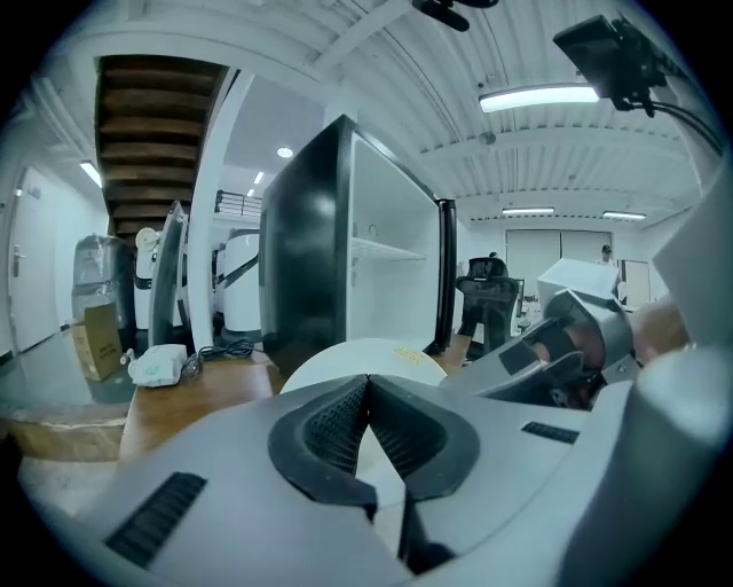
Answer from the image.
farther one between the point at (x=244, y=311) and the point at (x=400, y=272) - the point at (x=244, y=311)
camera-to-point at (x=237, y=297) distance - 65.8 inches
the point at (x=381, y=323) distance from lens - 31.7 inches
the point at (x=381, y=275) depth (from camera) - 30.8 inches
the point at (x=387, y=216) range from camera - 30.3 inches
